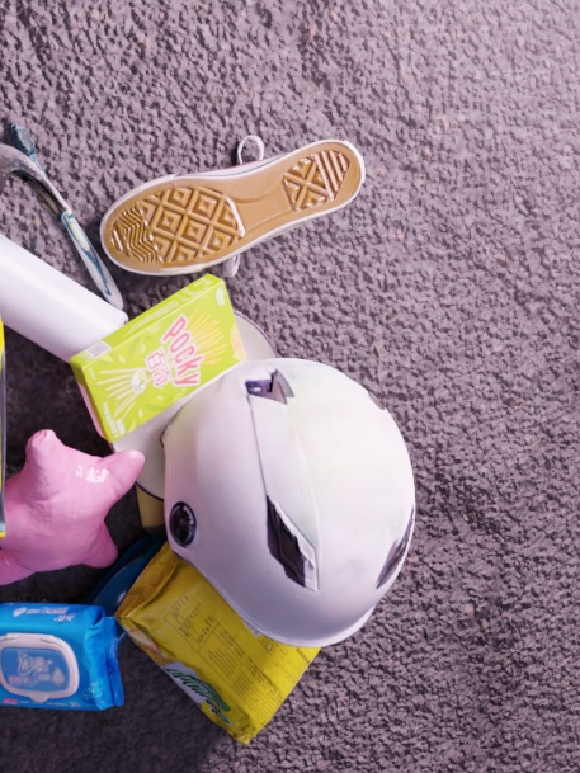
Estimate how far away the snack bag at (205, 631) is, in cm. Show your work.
Edges: (130, 587), (285, 699)
True size ≈ 18.5 cm
Size in the image = sqrt((285 - 130)^2 + (699 - 587)^2) = 191 px
Focal length ≈ 1160 px
Distance from the camera = focal length * true size / size in the image = 1160 * 18.5 / 191 = 112.4 cm
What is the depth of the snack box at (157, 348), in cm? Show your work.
Edges: (87, 404), (234, 312)
True size ≈ 15.4 cm
Size in the image = sqrt((234 - 87)^2 + (404 - 312)^2) = 173 px
Distance from the camera = focal length * true size / size in the image = 1160 * 15.4 / 173 = 103.3 cm
